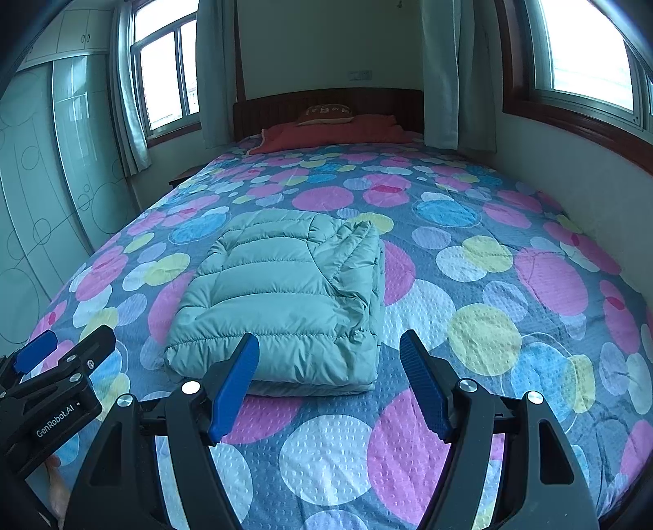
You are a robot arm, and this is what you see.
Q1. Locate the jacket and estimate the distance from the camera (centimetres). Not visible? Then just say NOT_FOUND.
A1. x=285, y=294, 23.3 centimetres

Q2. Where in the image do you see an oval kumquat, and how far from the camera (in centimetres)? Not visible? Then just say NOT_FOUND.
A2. NOT_FOUND

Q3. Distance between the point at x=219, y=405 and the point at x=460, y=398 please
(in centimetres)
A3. ~7.9 centimetres

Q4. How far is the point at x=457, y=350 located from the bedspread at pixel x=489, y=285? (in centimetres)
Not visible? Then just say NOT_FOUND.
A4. ~13.4 centimetres

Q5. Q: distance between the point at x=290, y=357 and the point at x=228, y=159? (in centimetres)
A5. ~147.4 centimetres

